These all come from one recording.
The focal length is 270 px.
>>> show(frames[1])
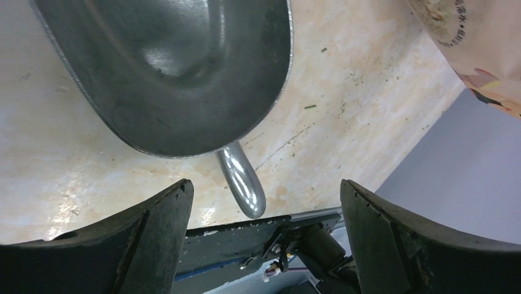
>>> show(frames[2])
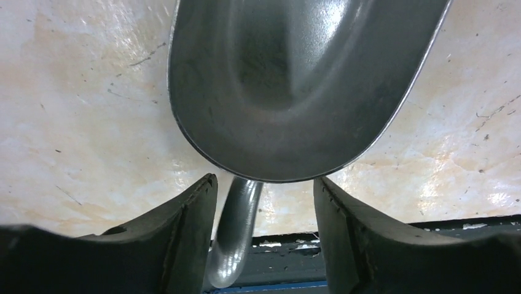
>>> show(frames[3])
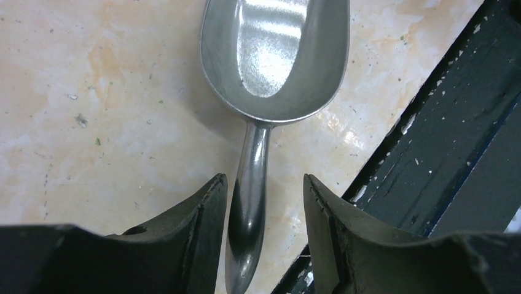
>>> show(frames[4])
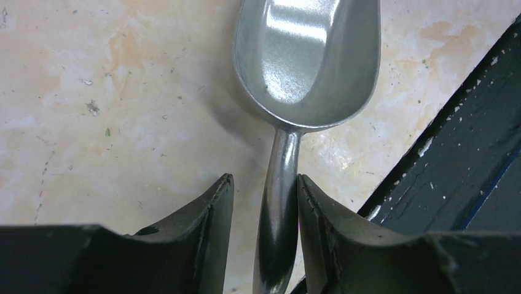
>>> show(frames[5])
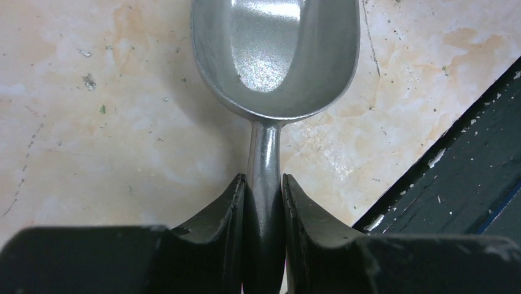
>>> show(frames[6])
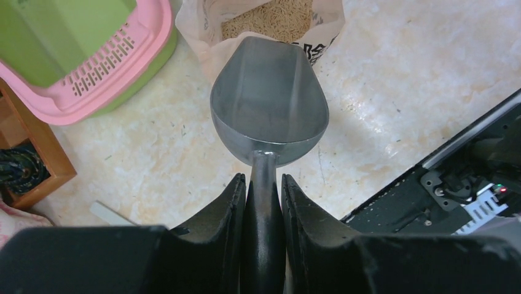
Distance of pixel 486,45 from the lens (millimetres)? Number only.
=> 413
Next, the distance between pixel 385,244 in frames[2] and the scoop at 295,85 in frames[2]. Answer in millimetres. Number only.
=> 80
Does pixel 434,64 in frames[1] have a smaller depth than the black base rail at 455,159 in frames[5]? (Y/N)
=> N.
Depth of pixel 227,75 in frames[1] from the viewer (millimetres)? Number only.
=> 136
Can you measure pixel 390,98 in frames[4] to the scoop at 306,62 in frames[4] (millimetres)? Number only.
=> 71
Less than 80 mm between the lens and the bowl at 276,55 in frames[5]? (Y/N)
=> N.
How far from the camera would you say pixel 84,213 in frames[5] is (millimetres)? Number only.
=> 138
